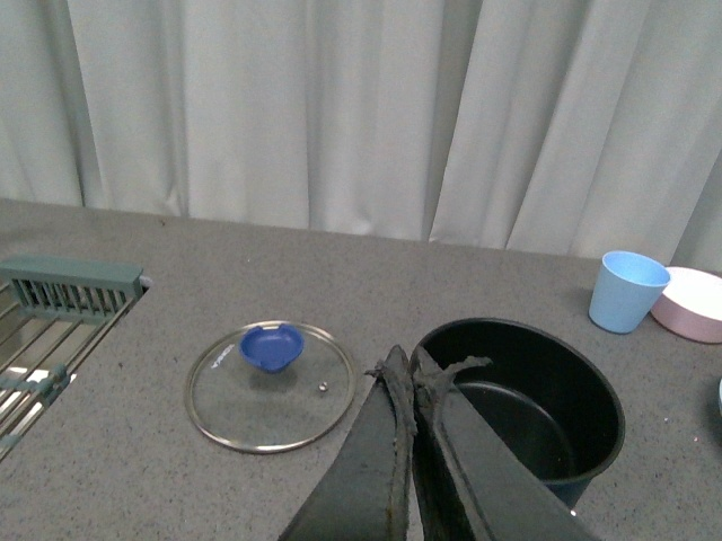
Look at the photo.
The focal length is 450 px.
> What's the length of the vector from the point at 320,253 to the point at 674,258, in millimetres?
Around 583 millimetres.
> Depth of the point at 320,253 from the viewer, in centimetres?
Around 69 centimetres.
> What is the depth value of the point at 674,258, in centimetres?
Around 74 centimetres.
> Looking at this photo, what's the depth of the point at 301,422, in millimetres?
Around 420 millimetres.
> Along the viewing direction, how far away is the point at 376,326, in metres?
Around 0.55 metres.
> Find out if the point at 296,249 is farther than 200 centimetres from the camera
Nope.
